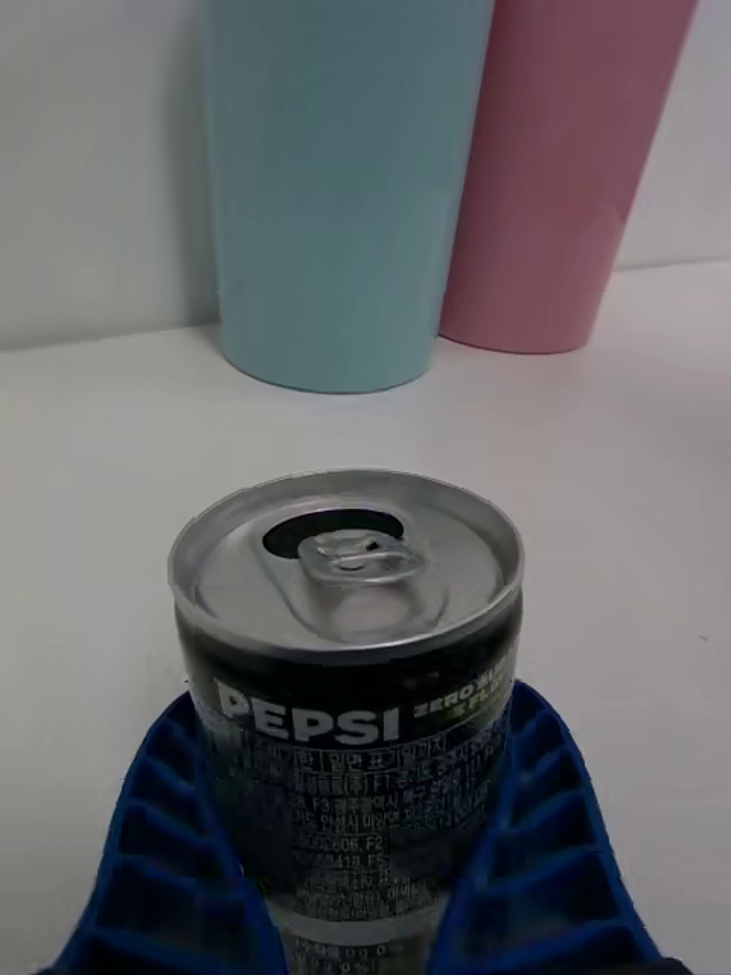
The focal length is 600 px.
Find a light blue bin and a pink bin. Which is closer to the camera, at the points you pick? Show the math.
Light blue bin: pixel (338, 168), depth: about 29.9 cm
Pink bin: pixel (567, 119), depth: about 36.1 cm
Comparison: 29.9 < 36.1
Answer: light blue bin
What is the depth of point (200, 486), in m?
0.283
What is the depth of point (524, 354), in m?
0.449
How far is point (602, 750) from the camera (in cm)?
17.8
